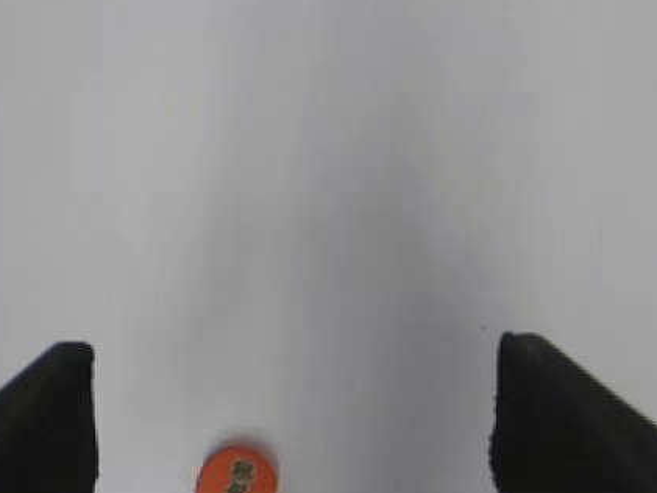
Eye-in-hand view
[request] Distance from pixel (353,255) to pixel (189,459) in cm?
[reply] 9.2 cm
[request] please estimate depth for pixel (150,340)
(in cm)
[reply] 26.9 cm
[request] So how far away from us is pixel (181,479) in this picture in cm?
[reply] 26.1 cm
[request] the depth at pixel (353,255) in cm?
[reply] 28.0 cm
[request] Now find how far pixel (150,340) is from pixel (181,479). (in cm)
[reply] 4.9 cm
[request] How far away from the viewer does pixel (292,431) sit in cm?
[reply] 26.7 cm
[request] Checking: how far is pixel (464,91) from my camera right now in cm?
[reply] 29.4 cm
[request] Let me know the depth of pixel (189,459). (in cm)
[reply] 26.3 cm
